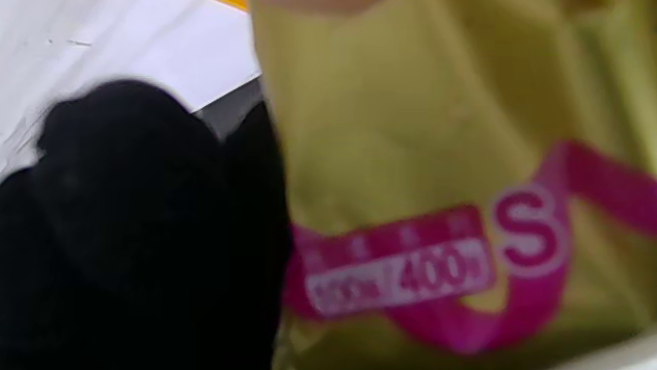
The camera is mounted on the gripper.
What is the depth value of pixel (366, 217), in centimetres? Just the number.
6.2

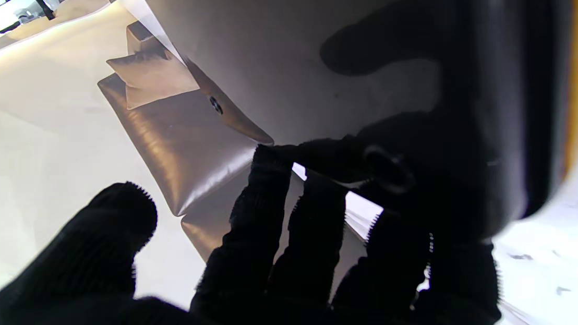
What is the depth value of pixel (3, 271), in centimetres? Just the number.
38.7

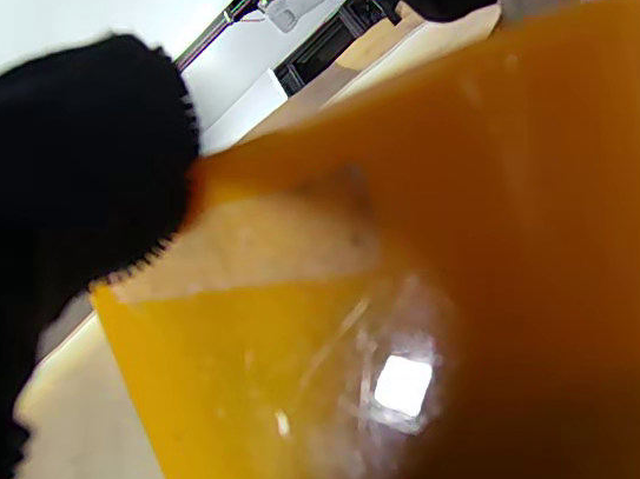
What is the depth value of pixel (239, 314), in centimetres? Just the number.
8.0

